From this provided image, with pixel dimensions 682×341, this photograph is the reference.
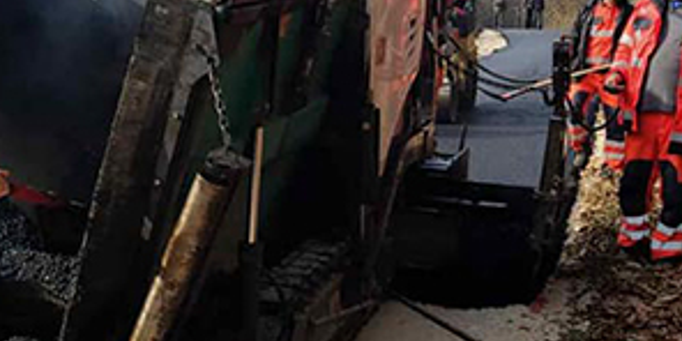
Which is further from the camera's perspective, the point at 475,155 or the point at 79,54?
the point at 475,155

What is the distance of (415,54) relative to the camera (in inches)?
209

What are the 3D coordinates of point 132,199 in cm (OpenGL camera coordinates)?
(-60, -8, -315)

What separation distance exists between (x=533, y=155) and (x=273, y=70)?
4.20 meters

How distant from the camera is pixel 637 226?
6190 mm

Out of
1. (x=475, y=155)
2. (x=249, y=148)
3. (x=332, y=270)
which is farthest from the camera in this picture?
(x=475, y=155)

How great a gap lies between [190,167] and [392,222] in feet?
8.99

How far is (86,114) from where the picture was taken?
406 cm

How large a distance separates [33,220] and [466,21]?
6097 mm

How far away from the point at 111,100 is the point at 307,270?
3.18ft

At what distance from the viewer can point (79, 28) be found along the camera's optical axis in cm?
405

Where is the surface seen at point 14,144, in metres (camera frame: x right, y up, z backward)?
(-1.21, 0.10, -4.02)

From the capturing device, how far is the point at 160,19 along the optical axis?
9.87ft

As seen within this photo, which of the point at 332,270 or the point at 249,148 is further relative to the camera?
the point at 332,270

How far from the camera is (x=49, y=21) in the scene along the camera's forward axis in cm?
403

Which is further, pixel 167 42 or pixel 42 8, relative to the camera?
pixel 42 8

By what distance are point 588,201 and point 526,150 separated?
575mm

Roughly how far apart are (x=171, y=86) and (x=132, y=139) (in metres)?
0.20

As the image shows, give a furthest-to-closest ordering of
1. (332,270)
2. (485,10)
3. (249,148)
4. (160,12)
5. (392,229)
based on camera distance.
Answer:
(485,10) → (392,229) → (332,270) → (249,148) → (160,12)

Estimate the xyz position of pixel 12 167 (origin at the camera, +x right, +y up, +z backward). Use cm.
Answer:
(-122, 1, -401)

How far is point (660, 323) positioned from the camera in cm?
535

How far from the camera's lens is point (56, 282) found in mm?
3591

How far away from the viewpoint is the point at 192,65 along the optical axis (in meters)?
3.03
